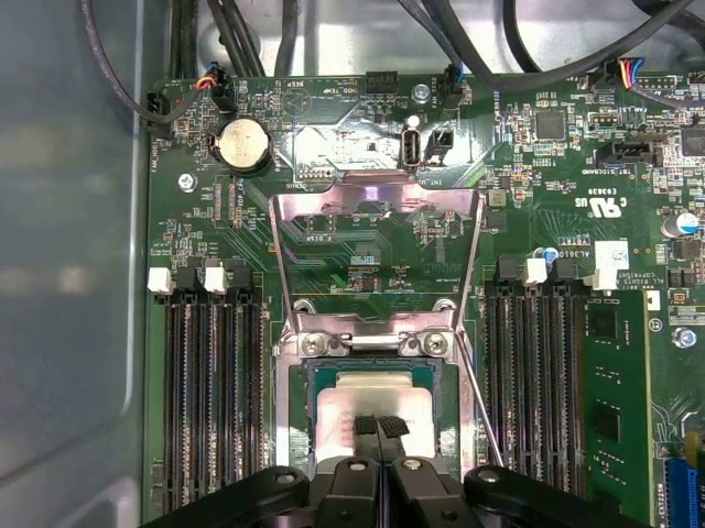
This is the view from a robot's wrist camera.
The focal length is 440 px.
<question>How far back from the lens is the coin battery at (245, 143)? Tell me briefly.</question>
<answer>About 17.0 cm from the camera.</answer>
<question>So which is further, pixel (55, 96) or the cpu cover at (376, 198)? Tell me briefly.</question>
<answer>That's the cpu cover at (376, 198).</answer>
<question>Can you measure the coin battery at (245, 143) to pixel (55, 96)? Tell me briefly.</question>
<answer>They're about 6.3 cm apart.</answer>
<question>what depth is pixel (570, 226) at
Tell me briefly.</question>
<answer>Approximately 17.2 cm.</answer>
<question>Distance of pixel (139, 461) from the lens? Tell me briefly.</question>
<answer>Close to 16.9 cm.</answer>
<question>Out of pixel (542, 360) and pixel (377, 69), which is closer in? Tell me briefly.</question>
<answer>Pixel (542, 360) is closer to the camera.</answer>
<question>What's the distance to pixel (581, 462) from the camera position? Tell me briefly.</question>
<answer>Estimated at 16.1 cm.</answer>
